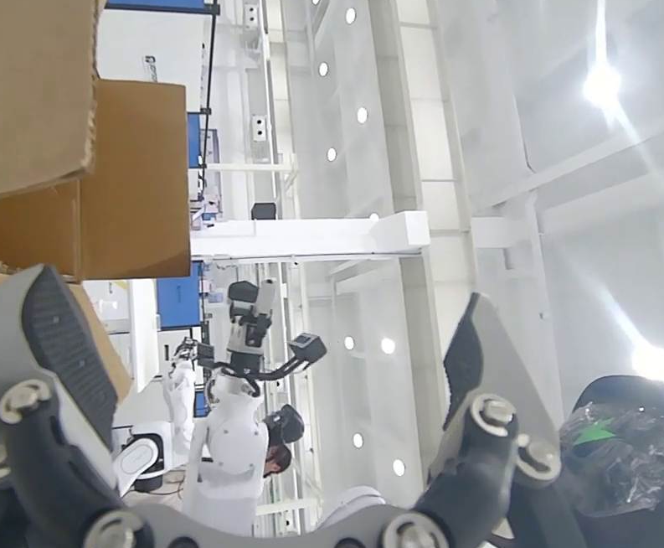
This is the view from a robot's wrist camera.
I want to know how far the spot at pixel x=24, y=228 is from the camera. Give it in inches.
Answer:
14.5
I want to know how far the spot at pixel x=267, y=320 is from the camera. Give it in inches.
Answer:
23.2
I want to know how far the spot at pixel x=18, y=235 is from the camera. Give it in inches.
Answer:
14.4
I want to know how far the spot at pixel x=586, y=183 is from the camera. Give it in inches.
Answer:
165.1
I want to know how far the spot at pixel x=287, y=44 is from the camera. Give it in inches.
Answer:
259.4
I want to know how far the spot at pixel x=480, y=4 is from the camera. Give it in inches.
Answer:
183.5
